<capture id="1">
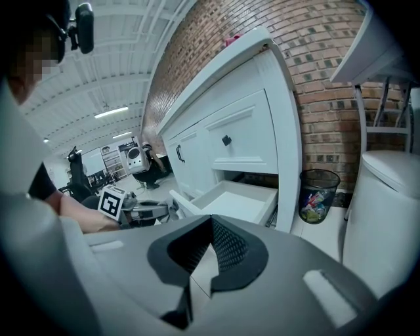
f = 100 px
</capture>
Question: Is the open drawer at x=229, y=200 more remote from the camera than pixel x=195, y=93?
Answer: yep

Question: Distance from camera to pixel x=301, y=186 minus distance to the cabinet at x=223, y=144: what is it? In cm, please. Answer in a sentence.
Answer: The depth of pixel x=301, y=186 exceeds that of the cabinet at x=223, y=144 by 14.1 cm.

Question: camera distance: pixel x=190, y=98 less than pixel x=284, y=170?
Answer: nope

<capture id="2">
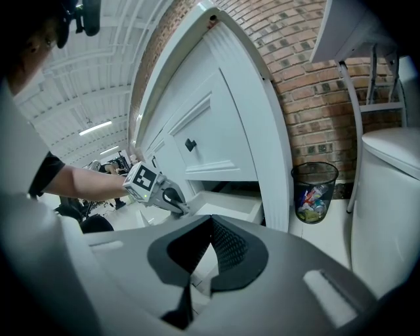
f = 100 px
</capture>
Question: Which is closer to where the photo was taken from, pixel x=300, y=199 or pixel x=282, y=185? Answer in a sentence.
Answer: In the depth comparison of pixel x=300, y=199 and pixel x=282, y=185, the closer one is pixel x=282, y=185.

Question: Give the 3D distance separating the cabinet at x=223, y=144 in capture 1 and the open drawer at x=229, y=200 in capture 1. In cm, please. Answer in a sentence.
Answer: The open drawer at x=229, y=200 in capture 1 lies at a distance from the cabinet at x=223, y=144 in capture 1 of about 23.6 cm.

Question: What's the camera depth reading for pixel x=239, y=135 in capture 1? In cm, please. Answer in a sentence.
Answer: The depth of pixel x=239, y=135 in capture 1 is 29.0 cm.

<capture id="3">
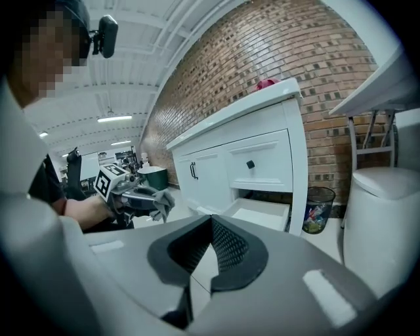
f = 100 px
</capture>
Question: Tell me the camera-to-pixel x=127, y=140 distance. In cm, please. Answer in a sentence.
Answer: The z-distance from the camera to pixel x=127, y=140 is 442.0 cm.

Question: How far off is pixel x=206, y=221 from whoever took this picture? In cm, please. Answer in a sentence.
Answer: The distance from the camera to pixel x=206, y=221 is 9.6 cm.

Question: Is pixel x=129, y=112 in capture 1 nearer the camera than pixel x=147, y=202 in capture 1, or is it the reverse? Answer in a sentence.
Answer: Of pixel x=129, y=112 in capture 1 and pixel x=147, y=202 in capture 1, nearest the camera position is pixel x=147, y=202 in capture 1.

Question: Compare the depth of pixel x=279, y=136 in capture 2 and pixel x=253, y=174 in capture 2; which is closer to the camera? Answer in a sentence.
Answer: Of pixel x=279, y=136 in capture 2 and pixel x=253, y=174 in capture 2, the one in front from the camera's view is pixel x=279, y=136 in capture 2.

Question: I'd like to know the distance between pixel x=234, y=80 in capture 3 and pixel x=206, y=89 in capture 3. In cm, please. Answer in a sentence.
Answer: In the real scene, pixel x=234, y=80 in capture 3 and pixel x=206, y=89 in capture 3 are separated by 38.5 cm, point to point.

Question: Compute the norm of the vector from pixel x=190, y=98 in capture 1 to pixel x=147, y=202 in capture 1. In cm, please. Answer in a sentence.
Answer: A straight line from pixel x=190, y=98 in capture 1 to pixel x=147, y=202 in capture 1 would be 41.5 cm long.

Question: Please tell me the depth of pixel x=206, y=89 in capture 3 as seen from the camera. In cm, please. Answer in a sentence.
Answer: The camera is separated from pixel x=206, y=89 in capture 3 by 101.9 cm.

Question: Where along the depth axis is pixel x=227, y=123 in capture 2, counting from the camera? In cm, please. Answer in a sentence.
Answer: Seen from the camera, pixel x=227, y=123 in capture 2 lies at a depth of 17.2 cm.

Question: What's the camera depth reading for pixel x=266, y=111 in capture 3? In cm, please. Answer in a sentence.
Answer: The camera is separated from pixel x=266, y=111 in capture 3 by 29.4 cm.

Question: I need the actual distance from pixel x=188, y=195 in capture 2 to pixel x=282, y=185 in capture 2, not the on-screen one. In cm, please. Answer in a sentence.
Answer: The segment joining pixel x=188, y=195 in capture 2 and pixel x=282, y=185 in capture 2 has a length of 37.9 cm.

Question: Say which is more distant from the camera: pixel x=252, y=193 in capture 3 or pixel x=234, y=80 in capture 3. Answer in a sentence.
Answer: Of pixel x=252, y=193 in capture 3 and pixel x=234, y=80 in capture 3, the more remote from the camera is pixel x=234, y=80 in capture 3.

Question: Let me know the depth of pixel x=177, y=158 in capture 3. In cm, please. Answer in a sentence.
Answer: Pixel x=177, y=158 in capture 3 lies at roughly 86.8 cm from the camera.

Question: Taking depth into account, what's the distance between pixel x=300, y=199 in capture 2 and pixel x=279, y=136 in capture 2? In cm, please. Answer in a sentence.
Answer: The distance from pixel x=300, y=199 in capture 2 to pixel x=279, y=136 in capture 2 is 55.0 cm.

